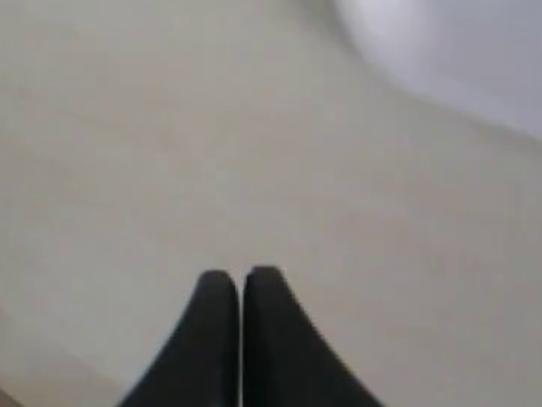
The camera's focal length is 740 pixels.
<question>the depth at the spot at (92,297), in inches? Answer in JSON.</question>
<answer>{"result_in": 11.4}</answer>
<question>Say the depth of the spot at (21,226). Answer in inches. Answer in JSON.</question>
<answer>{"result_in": 11.6}</answer>
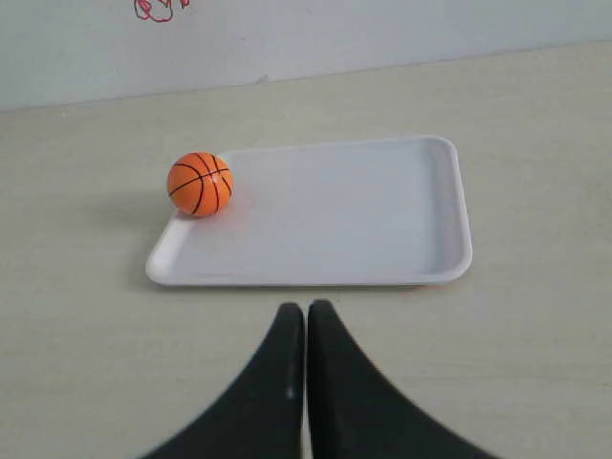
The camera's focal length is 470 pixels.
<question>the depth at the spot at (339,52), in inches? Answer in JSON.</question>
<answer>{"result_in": 25.2}</answer>
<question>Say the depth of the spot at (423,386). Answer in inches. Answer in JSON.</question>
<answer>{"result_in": 11.0}</answer>
